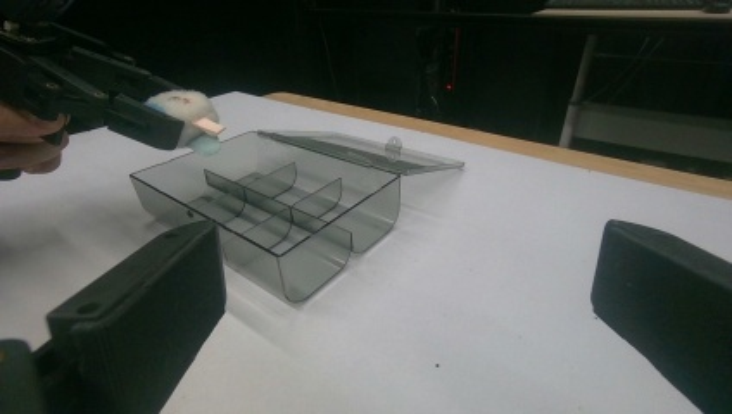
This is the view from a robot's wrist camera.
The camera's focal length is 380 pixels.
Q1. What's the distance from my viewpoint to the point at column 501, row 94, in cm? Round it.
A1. 166 centimeters

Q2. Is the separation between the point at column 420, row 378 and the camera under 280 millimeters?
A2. Yes

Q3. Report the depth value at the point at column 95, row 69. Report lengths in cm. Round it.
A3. 27 centimeters

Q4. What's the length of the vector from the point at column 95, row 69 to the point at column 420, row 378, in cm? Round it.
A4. 30 centimeters

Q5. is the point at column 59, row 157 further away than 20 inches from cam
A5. No

